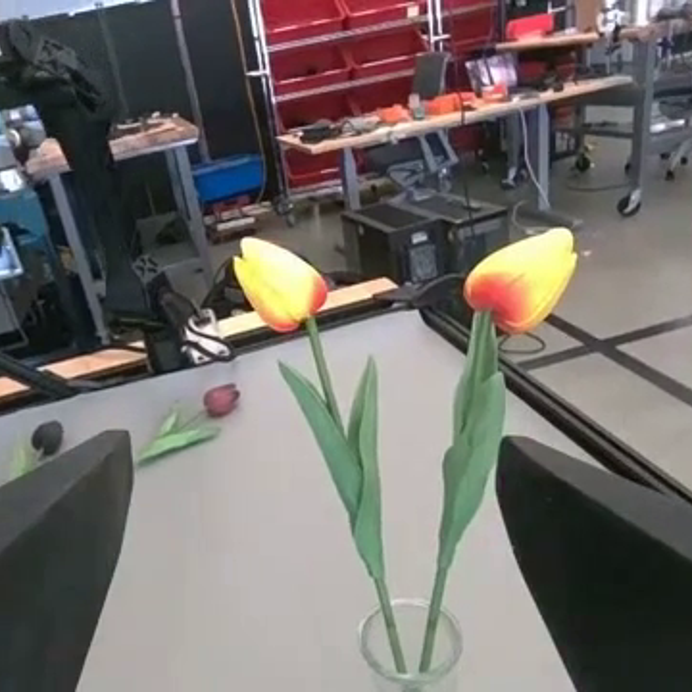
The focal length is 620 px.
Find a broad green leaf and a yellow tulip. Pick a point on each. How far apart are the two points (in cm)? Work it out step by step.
Broad green leaf: pixel (329, 439), depth ≈ 28.6 cm
Yellow tulip: pixel (518, 279), depth ≈ 22.9 cm
Difference in the image plane ≈ 9.2 cm
Depth difference = 28.6 − 22.9 = 5.7 cm
Total distance = √(difference in the image plane² + depth difference²) = √(9.2² + 5.7²) = 10.8 cm
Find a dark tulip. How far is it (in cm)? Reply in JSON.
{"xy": [223, 395], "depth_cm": 75.8}
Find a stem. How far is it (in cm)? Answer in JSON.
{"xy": [381, 587], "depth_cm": 29.5}
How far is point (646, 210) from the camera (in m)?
3.44
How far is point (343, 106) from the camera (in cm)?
405.9
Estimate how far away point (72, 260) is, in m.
2.78
